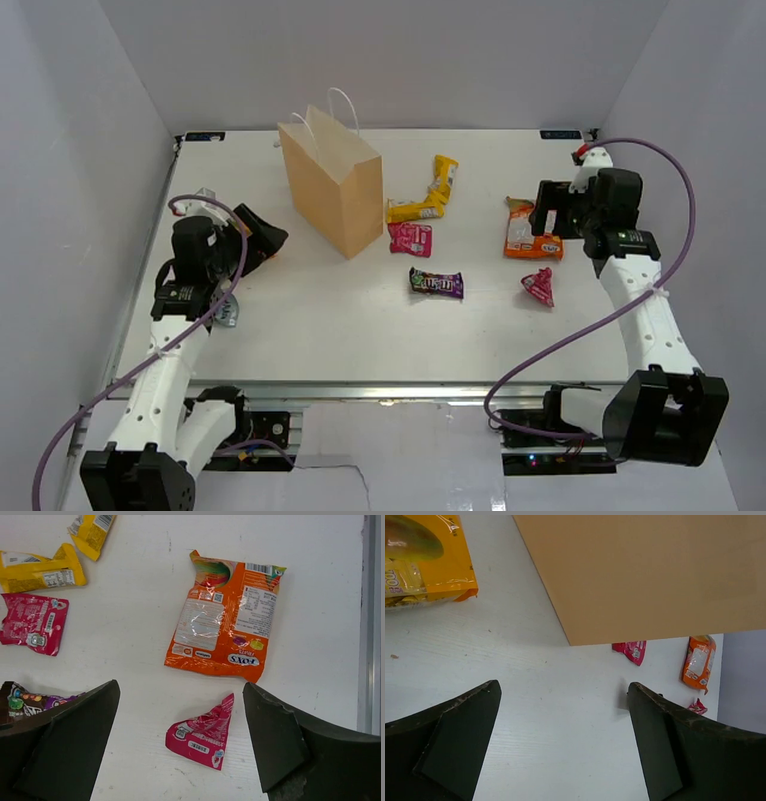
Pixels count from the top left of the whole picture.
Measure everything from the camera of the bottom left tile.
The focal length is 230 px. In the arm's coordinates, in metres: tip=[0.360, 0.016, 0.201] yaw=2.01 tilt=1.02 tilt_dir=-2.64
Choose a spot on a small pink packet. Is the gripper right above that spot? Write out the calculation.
Small pink packet: at (202, 738)
Going straight down, the gripper lands at: (198, 689)
Error right in the image ≈ 0.006 m
Error up in the image ≈ -0.065 m
Image right, in the arm's axes = (cos(yaw), sin(yaw)) = (cos(2.01), sin(2.01)) = (-0.425, 0.905)
Image up, in the arm's axes = (-sin(yaw), cos(yaw)) = (-0.905, -0.425)
Move = error right * image right + error up * image up = 0.006 * (-0.425, 0.905) + (-0.065) * (-0.905, -0.425) = (0.056, 0.033) m
New position = tip + move = (0.360, 0.016) + (0.056, 0.033) = (0.416, 0.049) m
Length of the move = sqrt(0.056^2 + 0.033^2) = 0.065 m
Lined up (within 0.02 m)? 0.065 >= 0.02, so no
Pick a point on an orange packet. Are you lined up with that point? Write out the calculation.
Orange packet: at (226, 631)
Going straight down, the gripper lands at: (198, 689)
Error right in the image ≈ 0.038 m
Error up in the image ≈ 0.075 m
Image right, in the arm's axes = (cos(yaw), sin(yaw)) = (cos(2.01), sin(2.01)) = (-0.425, 0.905)
Image up, in the arm's axes = (-sin(yaw), cos(yaw)) = (-0.905, -0.425)
Move = error right * image right + error up * image up = 0.038 * (-0.425, 0.905) + 0.075 * (-0.905, -0.425) = (-0.084, 0.003) m
New position = tip + move = (0.360, 0.016) + (-0.084, 0.003) = (0.276, 0.019) m
Length of the move = sqrt((-0.084)^2 + 0.003^2) = 0.084 m
Lined up (within 0.02 m)? 0.084 >= 0.02, so no
